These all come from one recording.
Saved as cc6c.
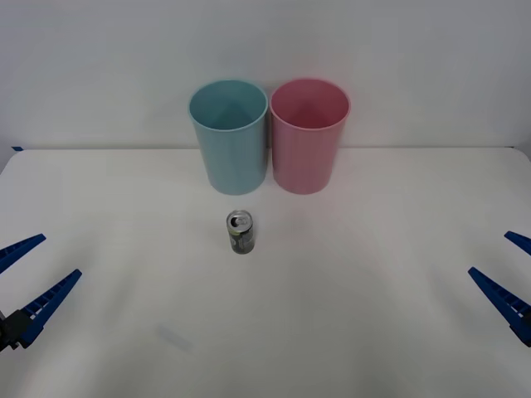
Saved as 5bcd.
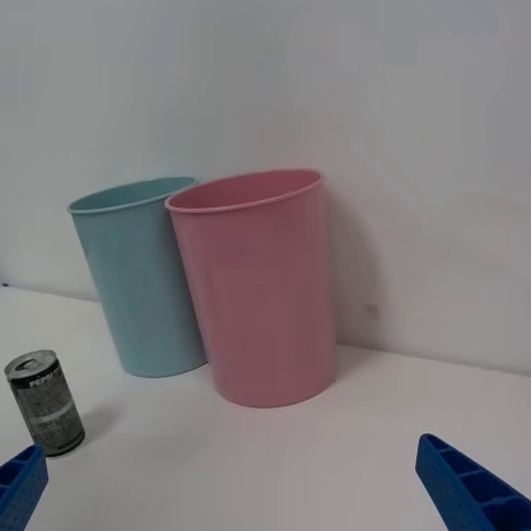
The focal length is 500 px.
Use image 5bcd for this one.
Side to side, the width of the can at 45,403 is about 52 millimeters.
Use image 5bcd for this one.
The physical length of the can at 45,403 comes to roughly 113 millimeters.
